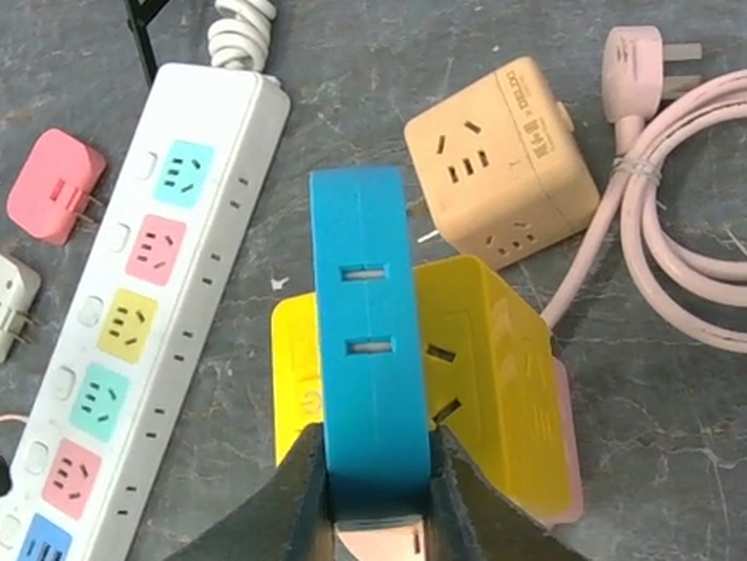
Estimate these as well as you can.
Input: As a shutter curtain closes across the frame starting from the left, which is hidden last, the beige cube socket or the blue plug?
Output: The beige cube socket
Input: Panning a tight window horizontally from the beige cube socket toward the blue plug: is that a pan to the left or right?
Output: Left
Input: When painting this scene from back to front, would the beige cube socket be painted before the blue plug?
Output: Yes
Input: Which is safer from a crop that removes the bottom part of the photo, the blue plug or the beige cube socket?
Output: The beige cube socket
